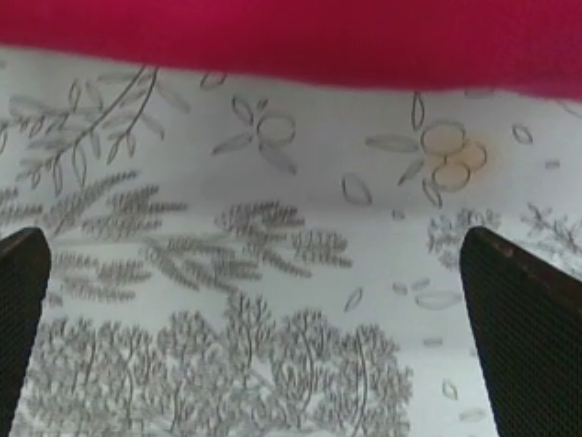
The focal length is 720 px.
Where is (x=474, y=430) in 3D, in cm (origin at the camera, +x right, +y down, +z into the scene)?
(5.2, 5.9, 21.1)

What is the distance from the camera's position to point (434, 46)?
0.128m

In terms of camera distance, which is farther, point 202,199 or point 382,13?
point 202,199

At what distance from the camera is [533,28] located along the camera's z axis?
124 mm

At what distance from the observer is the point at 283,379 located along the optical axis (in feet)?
0.648

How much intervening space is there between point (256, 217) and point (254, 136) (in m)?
0.021

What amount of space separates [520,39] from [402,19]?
2.1 centimetres

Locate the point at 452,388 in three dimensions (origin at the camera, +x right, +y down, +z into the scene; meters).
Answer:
(0.043, 0.045, 0.201)

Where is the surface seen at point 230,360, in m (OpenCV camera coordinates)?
(-0.016, 0.037, 0.193)

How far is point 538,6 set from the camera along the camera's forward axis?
12.2 cm

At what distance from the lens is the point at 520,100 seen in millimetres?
155

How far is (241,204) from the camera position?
0.166m

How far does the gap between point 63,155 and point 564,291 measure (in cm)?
10.6

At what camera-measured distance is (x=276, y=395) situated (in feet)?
0.659

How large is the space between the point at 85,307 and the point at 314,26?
9.7 cm

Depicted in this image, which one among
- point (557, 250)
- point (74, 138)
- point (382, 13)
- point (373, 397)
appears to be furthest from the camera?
point (373, 397)

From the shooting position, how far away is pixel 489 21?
0.124m

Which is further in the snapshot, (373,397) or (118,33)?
(373,397)

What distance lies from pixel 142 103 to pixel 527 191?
0.089 metres

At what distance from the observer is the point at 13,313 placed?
0.127 meters

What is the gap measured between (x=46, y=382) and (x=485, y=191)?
0.407 ft

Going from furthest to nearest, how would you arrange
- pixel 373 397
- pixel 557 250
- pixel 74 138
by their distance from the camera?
pixel 373 397 > pixel 557 250 > pixel 74 138

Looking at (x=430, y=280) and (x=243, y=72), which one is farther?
(x=430, y=280)
